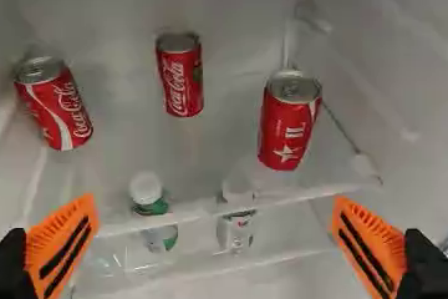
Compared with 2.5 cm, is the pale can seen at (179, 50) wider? Yes.
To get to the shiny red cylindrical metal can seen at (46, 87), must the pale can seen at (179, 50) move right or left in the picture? Left.
